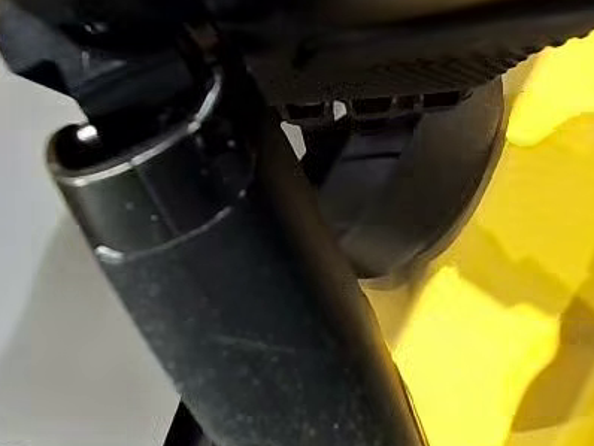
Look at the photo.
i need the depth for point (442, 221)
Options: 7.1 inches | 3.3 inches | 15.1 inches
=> 7.1 inches
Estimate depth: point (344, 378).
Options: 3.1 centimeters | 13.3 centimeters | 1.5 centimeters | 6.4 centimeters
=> 6.4 centimeters
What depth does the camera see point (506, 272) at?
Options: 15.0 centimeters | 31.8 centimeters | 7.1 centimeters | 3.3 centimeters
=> 15.0 centimeters
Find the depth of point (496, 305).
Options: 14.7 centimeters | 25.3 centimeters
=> 14.7 centimeters
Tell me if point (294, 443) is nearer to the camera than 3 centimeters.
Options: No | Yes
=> No
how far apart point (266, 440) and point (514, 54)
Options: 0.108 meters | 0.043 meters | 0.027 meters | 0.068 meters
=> 0.068 meters
